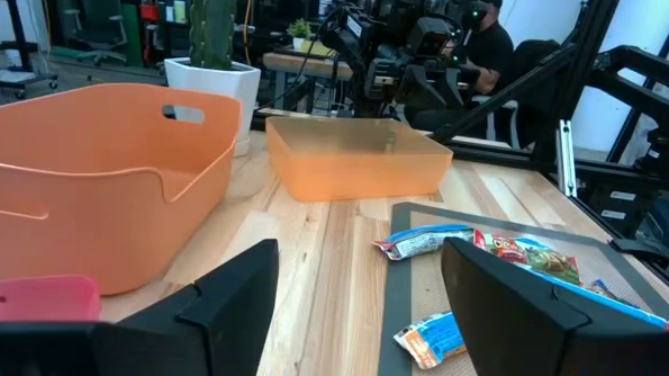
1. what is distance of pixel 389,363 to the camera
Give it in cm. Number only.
27.5
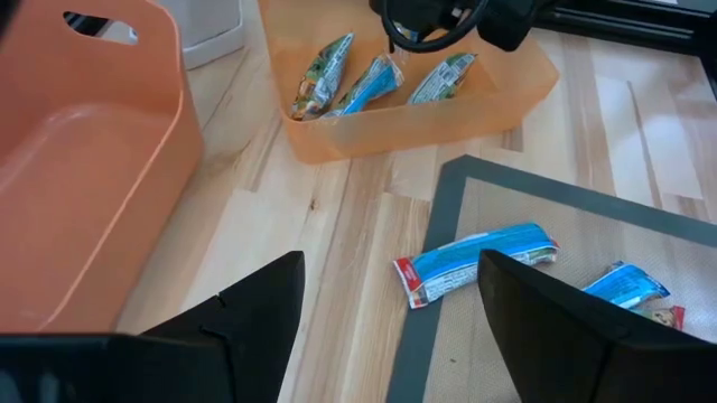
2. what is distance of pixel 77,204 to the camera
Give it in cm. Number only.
30.7
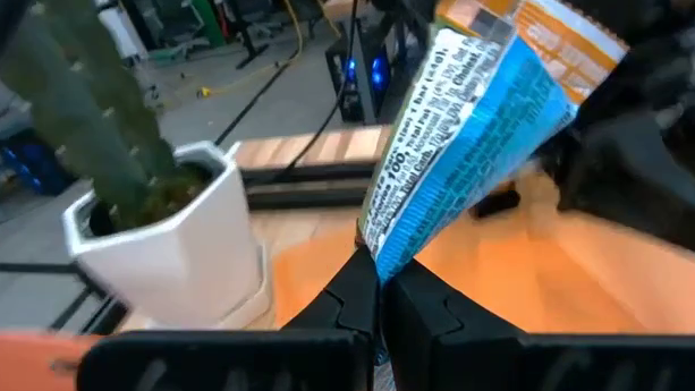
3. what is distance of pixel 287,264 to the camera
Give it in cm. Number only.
31.5
